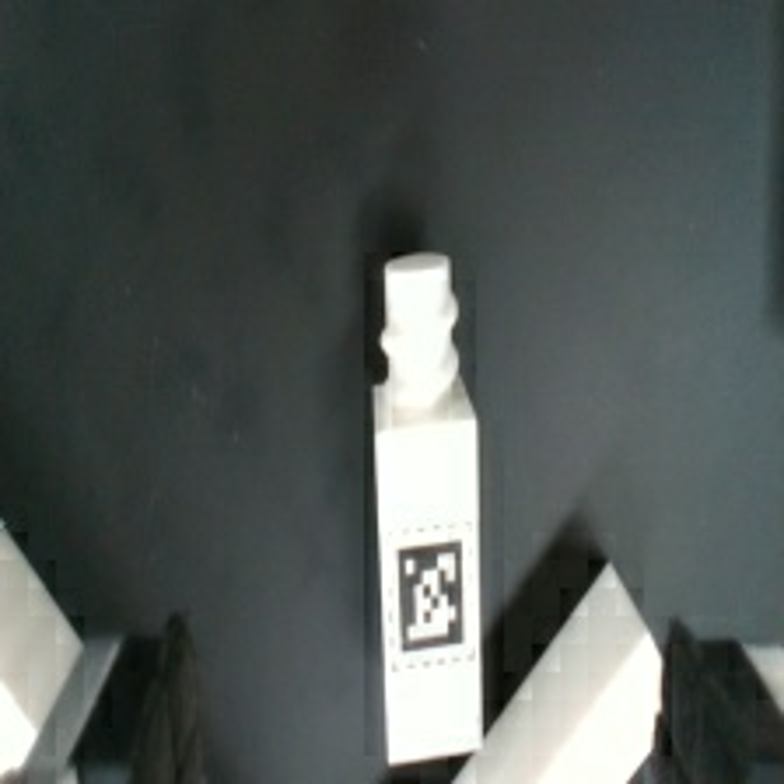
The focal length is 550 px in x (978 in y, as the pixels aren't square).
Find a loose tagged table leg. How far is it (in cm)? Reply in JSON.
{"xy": [428, 526], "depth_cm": 16.5}
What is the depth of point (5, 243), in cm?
17.6
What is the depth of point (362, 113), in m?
0.18
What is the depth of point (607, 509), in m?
0.20
